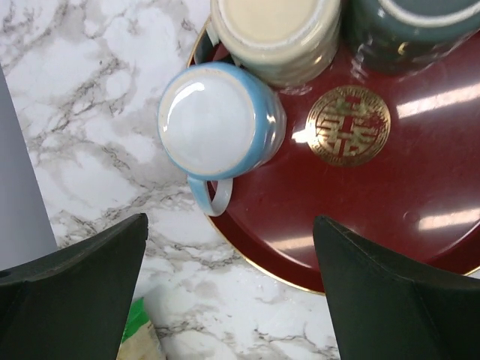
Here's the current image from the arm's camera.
Operator: Is the small white-and-blue mug at (222, 123) less wide than 160 millimetres? Yes or no?
Robot: Yes.
Operator: Which way, up or down in the image, would the cream mug at (283, 40) have to slide to end up at the red tray at (403, 189)?
Robot: Down.
Operator: If you use the cream mug at (283, 40) as a reference, is the red tray at (403, 189) on the left or the right in the photo?
Robot: Right.
Operator: With respect to the small white-and-blue mug at (222, 123), what is the relative position of the cream mug at (283, 40) along the camera's left/right, up/down and forward/back axes? In mm, please. No need to be exact.
Robot: 39 millimetres to the right, 48 millimetres up, 15 millimetres back.
